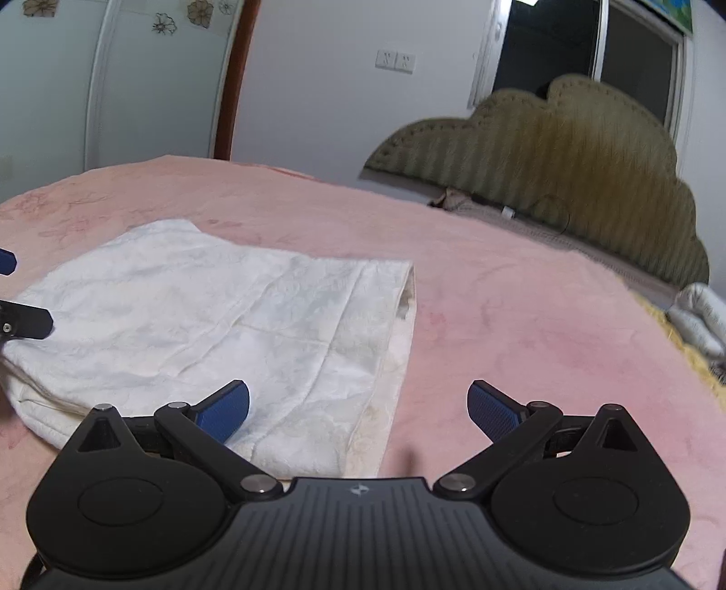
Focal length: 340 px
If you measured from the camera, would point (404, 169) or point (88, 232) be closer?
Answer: point (88, 232)
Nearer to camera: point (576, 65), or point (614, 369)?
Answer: point (614, 369)
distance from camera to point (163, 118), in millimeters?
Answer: 1025
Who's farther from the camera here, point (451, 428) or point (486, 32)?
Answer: point (486, 32)
